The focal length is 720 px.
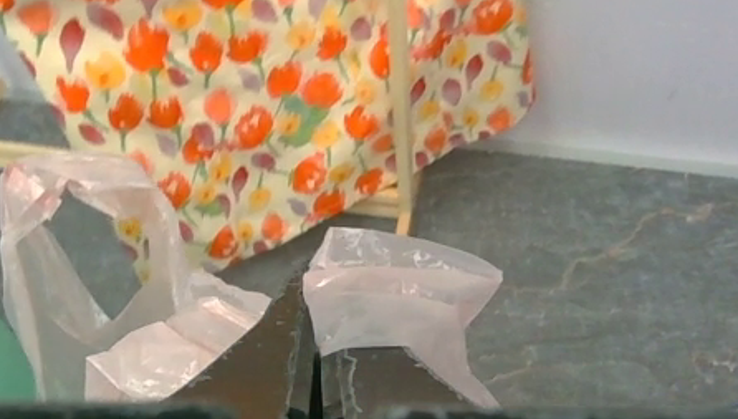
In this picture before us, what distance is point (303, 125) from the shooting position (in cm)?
66.5

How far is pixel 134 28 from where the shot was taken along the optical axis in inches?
20.14

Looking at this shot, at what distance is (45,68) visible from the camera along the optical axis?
493mm

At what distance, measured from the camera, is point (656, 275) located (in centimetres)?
72.8

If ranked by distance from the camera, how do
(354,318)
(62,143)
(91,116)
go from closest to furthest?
1. (354,318)
2. (91,116)
3. (62,143)

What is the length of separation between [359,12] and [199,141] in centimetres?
17.7

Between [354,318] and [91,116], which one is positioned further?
[91,116]

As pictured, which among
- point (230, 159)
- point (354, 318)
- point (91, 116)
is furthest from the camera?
point (230, 159)

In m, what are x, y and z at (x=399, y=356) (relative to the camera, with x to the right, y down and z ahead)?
(0.004, 0.019, 0.094)

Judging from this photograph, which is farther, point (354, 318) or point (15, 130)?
point (15, 130)

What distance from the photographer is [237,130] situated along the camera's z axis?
62.3 centimetres

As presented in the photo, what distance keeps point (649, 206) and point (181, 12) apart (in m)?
0.528

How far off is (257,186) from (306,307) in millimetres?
580

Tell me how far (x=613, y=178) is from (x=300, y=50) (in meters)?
0.397

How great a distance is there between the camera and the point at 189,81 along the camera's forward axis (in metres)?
0.565

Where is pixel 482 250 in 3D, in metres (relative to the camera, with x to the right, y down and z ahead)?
(0.117, 0.043, 0.758)

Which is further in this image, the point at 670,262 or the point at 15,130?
the point at 15,130

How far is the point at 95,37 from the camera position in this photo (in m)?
0.501

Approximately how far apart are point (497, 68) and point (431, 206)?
173 millimetres

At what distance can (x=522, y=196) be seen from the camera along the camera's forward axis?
79.7 cm

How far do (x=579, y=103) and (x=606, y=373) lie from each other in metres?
0.293

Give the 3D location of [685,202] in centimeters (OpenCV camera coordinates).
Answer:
(33.6, -0.7, 77.9)

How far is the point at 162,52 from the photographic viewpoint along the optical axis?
1.762ft
